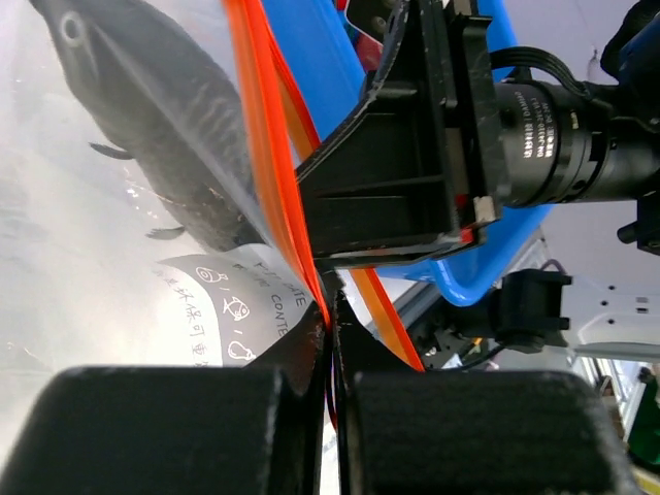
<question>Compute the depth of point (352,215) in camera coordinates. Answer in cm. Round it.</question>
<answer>16</answer>
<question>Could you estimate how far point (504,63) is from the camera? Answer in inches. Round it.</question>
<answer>7</answer>
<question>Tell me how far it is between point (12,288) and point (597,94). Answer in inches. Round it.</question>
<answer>14</answer>
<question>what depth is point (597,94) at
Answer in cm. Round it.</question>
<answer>17</answer>
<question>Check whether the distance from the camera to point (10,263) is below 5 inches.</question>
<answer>no</answer>
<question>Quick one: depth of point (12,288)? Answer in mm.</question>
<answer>269</answer>
